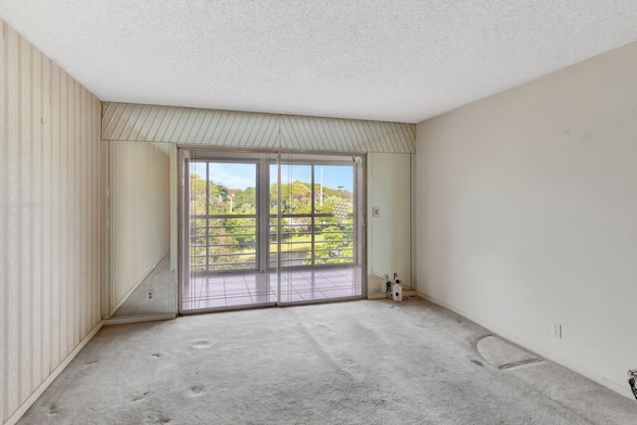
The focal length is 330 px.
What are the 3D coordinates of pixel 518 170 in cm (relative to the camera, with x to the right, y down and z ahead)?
(191, -40, 320)

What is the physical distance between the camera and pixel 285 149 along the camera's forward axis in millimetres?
4230

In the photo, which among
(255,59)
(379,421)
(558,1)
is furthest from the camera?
(255,59)

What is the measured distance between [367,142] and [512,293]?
8.17 ft

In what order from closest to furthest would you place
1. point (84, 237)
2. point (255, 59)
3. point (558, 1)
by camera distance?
point (558, 1), point (255, 59), point (84, 237)

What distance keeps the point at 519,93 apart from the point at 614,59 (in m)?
0.79

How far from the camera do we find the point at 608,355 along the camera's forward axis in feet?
8.21

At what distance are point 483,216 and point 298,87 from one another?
239cm

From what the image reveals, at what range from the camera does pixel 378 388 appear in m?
2.47

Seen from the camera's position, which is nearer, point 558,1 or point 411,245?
point 558,1

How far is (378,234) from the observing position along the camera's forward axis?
4.69 m

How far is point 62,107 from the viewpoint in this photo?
104 inches

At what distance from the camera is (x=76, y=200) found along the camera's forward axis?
293 centimetres

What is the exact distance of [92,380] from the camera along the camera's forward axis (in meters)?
2.52

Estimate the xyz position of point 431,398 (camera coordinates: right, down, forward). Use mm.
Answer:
(787, 1299, 2356)

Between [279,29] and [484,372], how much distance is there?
299 cm

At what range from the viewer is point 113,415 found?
6.97 feet

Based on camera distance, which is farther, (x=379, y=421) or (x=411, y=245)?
(x=411, y=245)

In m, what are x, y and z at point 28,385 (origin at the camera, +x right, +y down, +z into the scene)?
(-1.94, 1.16, 2.17)

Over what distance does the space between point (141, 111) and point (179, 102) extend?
19.2 inches

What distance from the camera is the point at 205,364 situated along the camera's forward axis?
2.78 m

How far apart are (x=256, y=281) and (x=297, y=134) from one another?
2.01 m

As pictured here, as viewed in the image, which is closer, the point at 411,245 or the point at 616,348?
the point at 616,348
